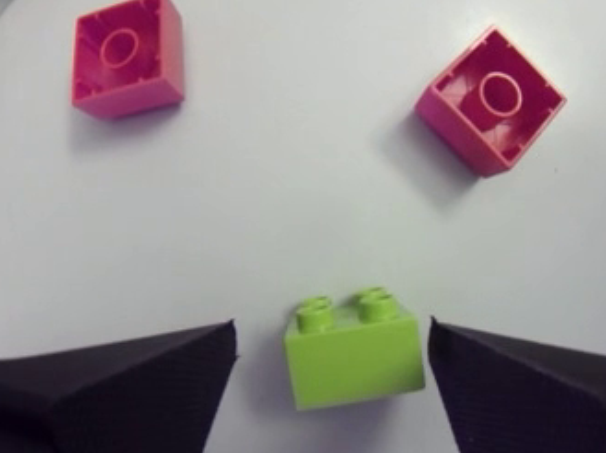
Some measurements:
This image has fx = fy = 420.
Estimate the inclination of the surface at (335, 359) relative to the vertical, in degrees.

88

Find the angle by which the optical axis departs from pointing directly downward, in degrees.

3

